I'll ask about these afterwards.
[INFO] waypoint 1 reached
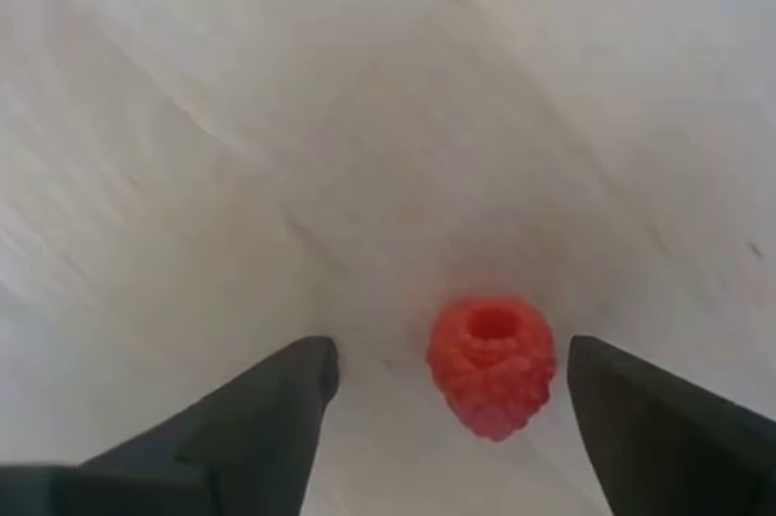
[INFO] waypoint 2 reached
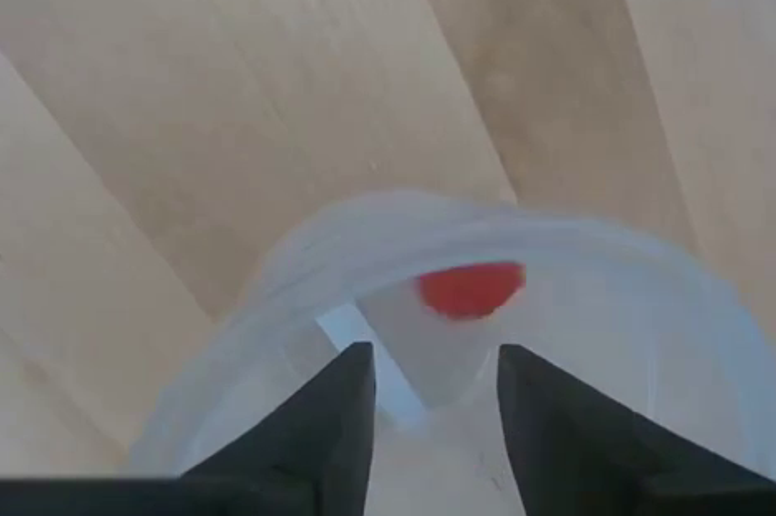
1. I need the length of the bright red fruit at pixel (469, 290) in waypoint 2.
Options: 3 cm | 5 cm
3 cm
